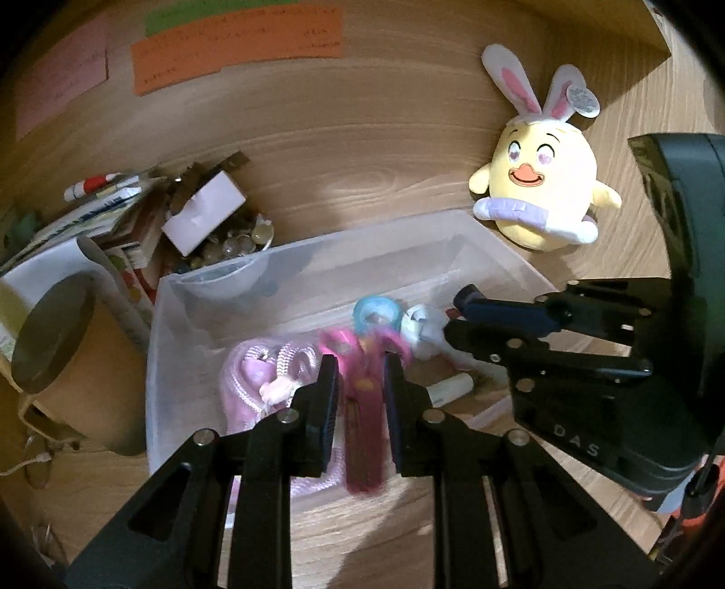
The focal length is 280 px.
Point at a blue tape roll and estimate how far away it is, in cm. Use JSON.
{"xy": [374, 311], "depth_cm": 22.0}
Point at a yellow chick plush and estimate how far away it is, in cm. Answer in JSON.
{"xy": [542, 185], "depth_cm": 24.8}
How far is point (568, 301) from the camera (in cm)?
11.6
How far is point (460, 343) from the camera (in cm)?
14.2
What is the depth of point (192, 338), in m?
0.18
